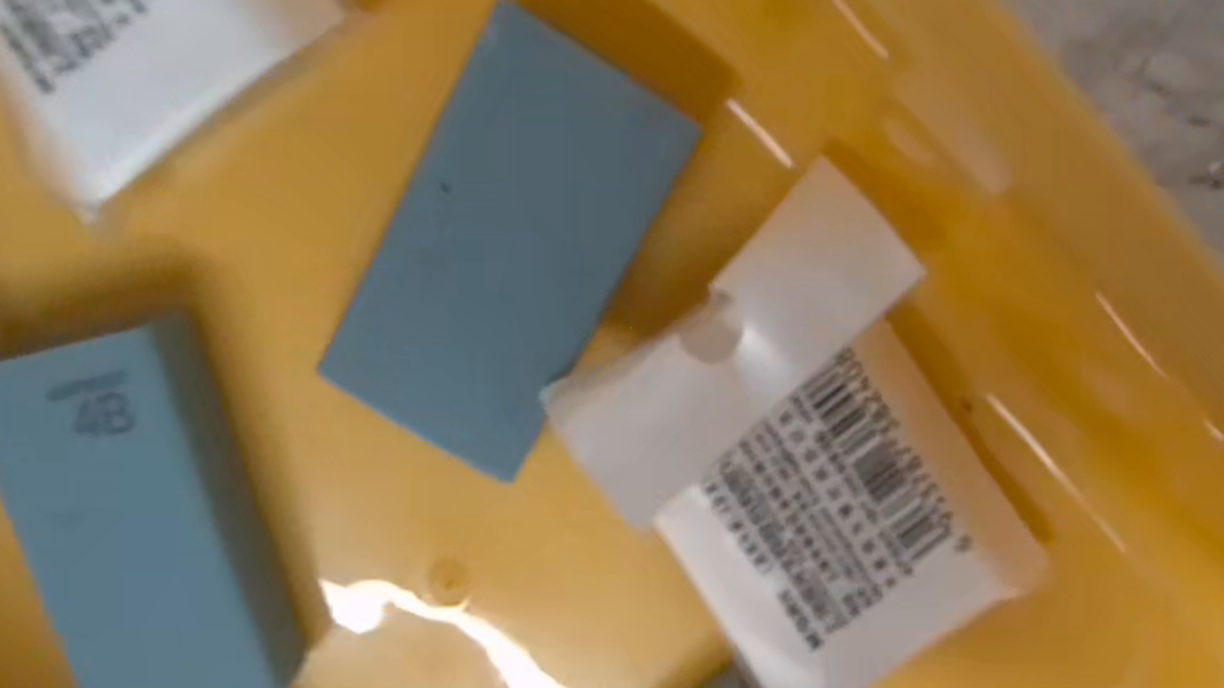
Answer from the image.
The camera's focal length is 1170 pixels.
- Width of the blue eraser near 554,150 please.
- Approximately 2.4 cm.
